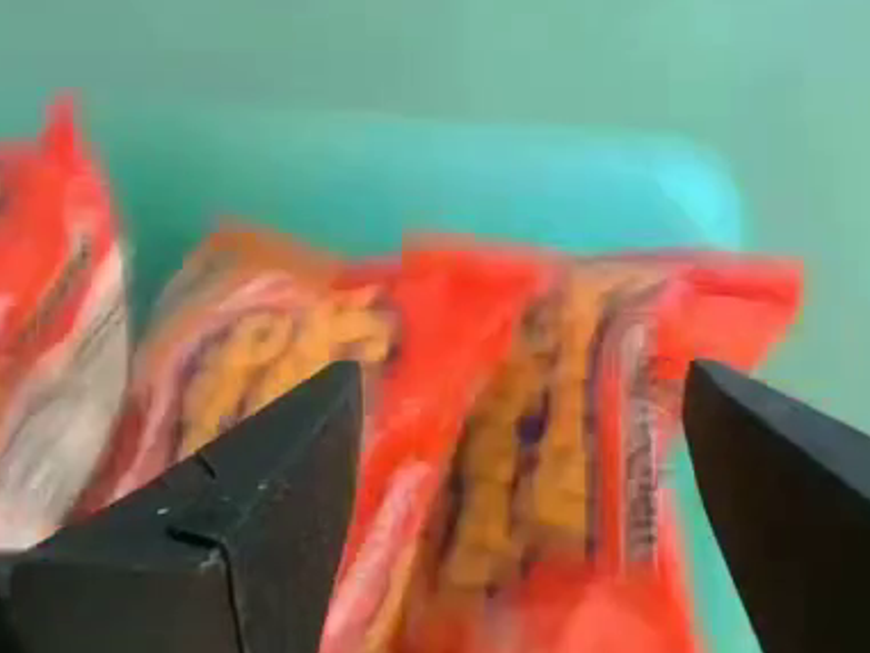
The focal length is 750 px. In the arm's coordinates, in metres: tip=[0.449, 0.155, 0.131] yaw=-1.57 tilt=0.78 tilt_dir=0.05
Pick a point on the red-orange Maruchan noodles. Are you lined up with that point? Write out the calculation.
Red-orange Maruchan noodles: pixel (498, 441)
Where the gripper would land if lowered vertically: (535, 475)
Offset right in the picture: about -0.008 m
Offset up in the picture: about 0.009 m
Picture right, in the arm's axes = (cos(yaw), sin(yaw)) = (cos(-1.57), sin(-1.57)) = (0.001, -1.000)
Picture up, in the arm's axes = (-sin(yaw), cos(yaw)) = (1.000, 0.001)
Move = offset right * picture right + offset up * picture up = -0.008 * (0.001, -1.000) + 0.009 * (1.000, 0.001) = (0.009, 0.008) m
Goal = tip + move = (0.449, 0.155) + (0.009, 0.008) = (0.458, 0.163) m
Length of the move = sqrt(0.009^2 + 0.008^2) = 0.012 m
Lined up (within 0.02 m)? 0.012 < 0.02, so yes
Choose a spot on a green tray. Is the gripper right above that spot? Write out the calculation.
Green tray: pixel (432, 176)
Where the gripper would land if lowered vertically: (535, 475)
Offset right in the picture: about -0.026 m
Offset up in the picture: about 0.082 m
Picture right, in the arm's axes = (cos(yaw), sin(yaw)) = (cos(-1.57), sin(-1.57)) = (0.001, -1.000)
Picture up, in the arm's axes = (-sin(yaw), cos(yaw)) = (1.000, 0.001)
Move = offset right * picture right + offset up * picture up = -0.026 * (0.001, -1.000) + 0.082 * (1.000, 0.001) = (0.082, 0.026) m
Goal = tip + move = (0.449, 0.155) + (0.082, 0.026) = (0.531, 0.181) m
Length of the move = sqrt(0.082^2 + 0.026^2) = 0.086 m
Lined up (within 0.02 m)? 0.086 >= 0.02, so no
